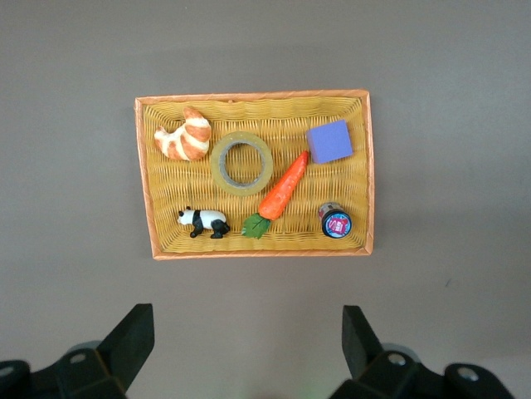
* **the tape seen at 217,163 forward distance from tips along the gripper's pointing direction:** 41.1 centimetres
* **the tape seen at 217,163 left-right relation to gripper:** left
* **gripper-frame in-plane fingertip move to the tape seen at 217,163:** 7.9 centimetres to the left, 9.6 centimetres up
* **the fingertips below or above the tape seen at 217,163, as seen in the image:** below
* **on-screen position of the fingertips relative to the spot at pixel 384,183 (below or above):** below
